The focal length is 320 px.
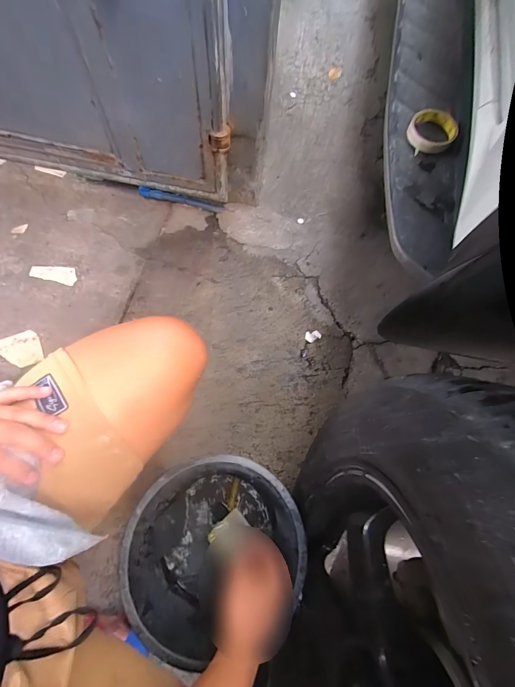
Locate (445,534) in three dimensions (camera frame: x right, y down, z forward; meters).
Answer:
(0.120, 0.121, 0.206)

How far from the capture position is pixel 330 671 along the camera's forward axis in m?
0.46

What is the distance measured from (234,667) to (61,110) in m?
1.17

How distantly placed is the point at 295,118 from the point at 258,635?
135.0cm

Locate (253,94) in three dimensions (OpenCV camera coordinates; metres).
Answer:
(-0.008, -0.560, 0.726)

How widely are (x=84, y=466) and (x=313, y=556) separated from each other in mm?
385

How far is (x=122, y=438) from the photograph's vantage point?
404 millimetres

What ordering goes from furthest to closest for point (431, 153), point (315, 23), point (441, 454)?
point (315, 23), point (431, 153), point (441, 454)

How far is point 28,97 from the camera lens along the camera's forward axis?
830 mm

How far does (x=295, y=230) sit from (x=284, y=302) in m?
0.25

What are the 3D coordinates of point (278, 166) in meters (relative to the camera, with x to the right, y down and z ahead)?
(0.067, -0.573, 1.045)

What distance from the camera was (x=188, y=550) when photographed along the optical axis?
0.63m

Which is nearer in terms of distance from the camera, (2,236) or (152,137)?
(152,137)

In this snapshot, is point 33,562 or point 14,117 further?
point 14,117

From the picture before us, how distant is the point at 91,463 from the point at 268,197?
0.91 m

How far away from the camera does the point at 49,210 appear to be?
3.278 feet

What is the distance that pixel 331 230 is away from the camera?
100.9 centimetres

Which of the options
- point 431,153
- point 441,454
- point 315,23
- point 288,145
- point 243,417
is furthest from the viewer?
point 315,23

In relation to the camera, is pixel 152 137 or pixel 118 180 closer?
pixel 152 137

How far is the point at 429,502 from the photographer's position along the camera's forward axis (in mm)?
227

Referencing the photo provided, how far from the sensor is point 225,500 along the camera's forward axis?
65.9 centimetres

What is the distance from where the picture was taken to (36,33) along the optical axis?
0.71 meters

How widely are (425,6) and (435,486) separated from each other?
41.12 inches
